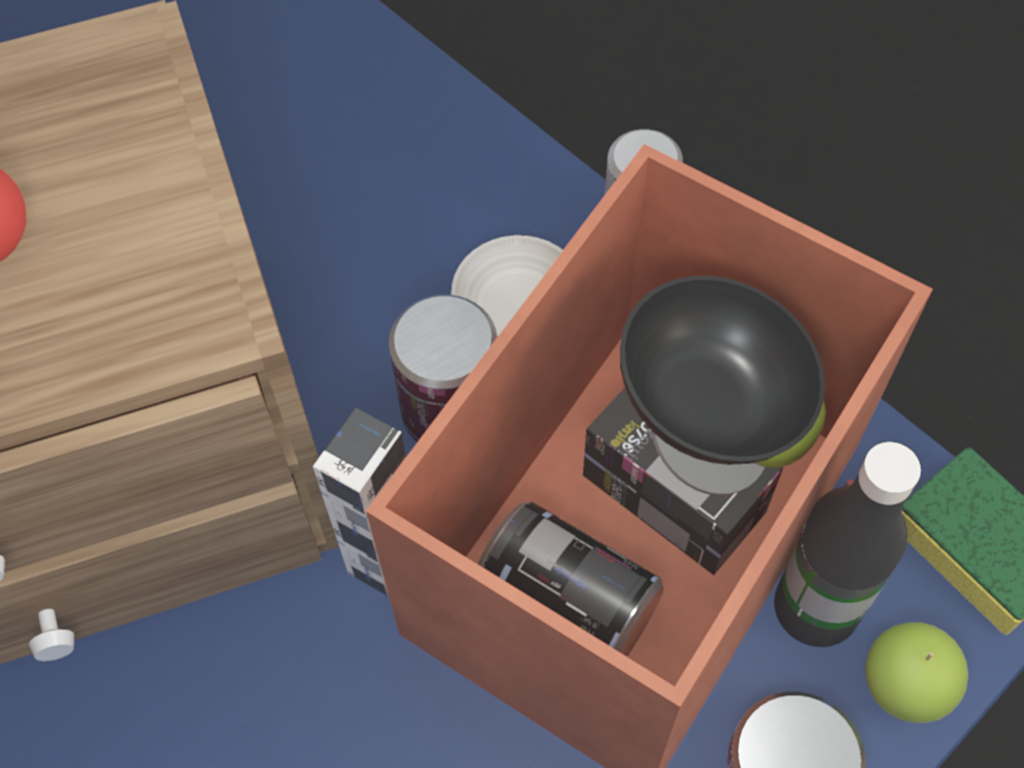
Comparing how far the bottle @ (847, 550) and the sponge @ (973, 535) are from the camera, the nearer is the bottle.
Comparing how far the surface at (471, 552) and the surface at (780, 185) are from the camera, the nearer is the surface at (471, 552).
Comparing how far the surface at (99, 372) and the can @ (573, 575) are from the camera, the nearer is the surface at (99, 372).
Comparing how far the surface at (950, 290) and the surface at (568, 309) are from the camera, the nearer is the surface at (568, 309).
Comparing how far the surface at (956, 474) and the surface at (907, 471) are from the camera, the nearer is the surface at (907, 471).
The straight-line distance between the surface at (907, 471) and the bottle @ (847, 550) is 7.9 centimetres.
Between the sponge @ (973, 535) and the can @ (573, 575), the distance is 28.1 centimetres.
